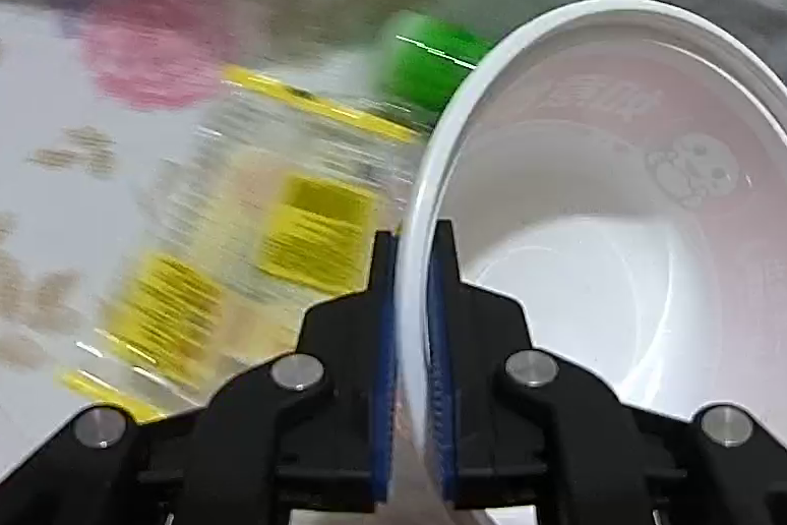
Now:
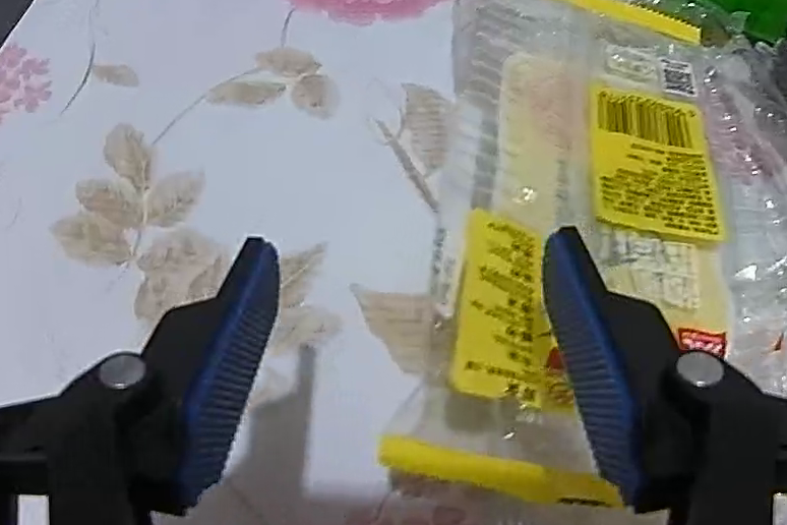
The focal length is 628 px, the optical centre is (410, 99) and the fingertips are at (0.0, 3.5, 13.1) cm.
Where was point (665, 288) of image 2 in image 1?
[286, 318]
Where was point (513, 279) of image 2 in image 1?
[170, 296]
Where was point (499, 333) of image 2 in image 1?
[147, 324]
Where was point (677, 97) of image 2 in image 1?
[360, 184]
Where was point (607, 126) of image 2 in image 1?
[290, 203]
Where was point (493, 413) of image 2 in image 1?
[123, 365]
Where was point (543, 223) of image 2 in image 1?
[210, 266]
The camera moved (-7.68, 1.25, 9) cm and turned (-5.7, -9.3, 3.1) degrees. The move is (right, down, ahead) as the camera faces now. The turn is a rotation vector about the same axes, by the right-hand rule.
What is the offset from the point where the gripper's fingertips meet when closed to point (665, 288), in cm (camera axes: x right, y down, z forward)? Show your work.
Match in image 1: (286, 318)
Lens distortion: too large to triangulate
Estimated depth ≈ 17.6 cm
Right of the camera ≈ 7.9 cm
Down from the camera ≈ 5.8 cm
From the fingertips = (right, down, depth) - fingertips = (7.9, 5.8, 17.6) - (0.0, 3.5, 13.1) = (7.9, 2.3, 4.5) cm
Between the fingers? no
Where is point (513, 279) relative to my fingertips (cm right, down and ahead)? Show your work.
Match in image 1: (170, 296)
Lens distortion: too large to triangulate
Estimated depth ≈ 14.8 cm
Right of the camera ≈ 2.5 cm
Down from the camera ≈ 4.4 cm
From the fingertips = (right, down, depth) - fingertips = (2.5, 4.4, 14.8) - (0.0, 3.5, 13.1) = (2.5, 0.9, 1.7) cm
Between the fingers? maybe
